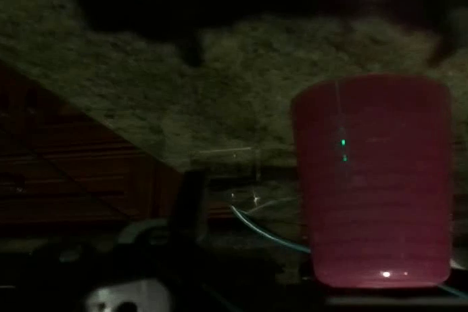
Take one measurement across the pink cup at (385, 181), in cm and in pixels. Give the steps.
Physical size ≈ 6.5 cm
Endpoints: (300, 184), (452, 179)
Apparent size = √((452 - 300)² + (184 - 179)²) = 152 px
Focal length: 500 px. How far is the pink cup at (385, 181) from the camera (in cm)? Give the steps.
Depth = focal length · physical size / apparent size = 500 · 6.5 / 152 = 21.4 cm
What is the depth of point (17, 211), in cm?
106.8
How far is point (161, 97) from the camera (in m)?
0.236
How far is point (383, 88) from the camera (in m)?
0.209
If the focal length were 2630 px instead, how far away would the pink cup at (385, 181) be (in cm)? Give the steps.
Depth = focal length · physical size / apparent size = 2630 · 6.5 / 152 = 112.5 cm
